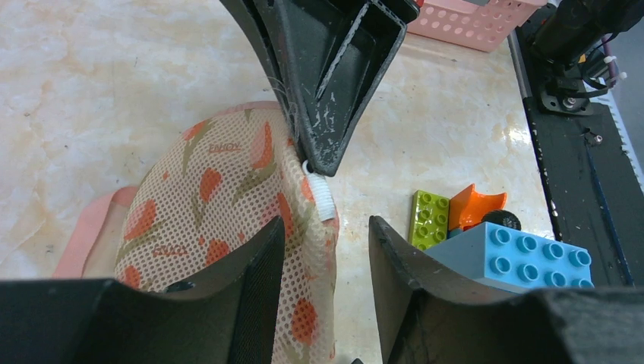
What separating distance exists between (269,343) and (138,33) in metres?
0.355

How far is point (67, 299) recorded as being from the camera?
3.2cm

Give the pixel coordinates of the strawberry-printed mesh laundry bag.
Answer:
[219, 205]

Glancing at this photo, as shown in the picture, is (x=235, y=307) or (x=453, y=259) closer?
(x=235, y=307)

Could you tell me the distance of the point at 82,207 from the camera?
10.12 inches

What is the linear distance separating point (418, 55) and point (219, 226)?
1.052 feet

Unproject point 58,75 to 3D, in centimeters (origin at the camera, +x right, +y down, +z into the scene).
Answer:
(-24.9, -9.9, 30.0)

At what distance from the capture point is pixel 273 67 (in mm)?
150

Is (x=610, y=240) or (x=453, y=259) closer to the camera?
(x=453, y=259)

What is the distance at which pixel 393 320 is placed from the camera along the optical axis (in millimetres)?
91

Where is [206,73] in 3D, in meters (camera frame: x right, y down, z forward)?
(-0.122, -0.110, 0.330)

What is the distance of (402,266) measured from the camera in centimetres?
8.8

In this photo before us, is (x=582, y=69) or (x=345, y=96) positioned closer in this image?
(x=345, y=96)

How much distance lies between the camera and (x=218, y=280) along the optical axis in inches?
3.01

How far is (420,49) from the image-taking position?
0.401 metres

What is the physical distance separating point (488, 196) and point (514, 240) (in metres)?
0.106

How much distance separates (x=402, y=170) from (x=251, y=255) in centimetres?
25.1

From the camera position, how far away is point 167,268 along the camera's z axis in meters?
0.197
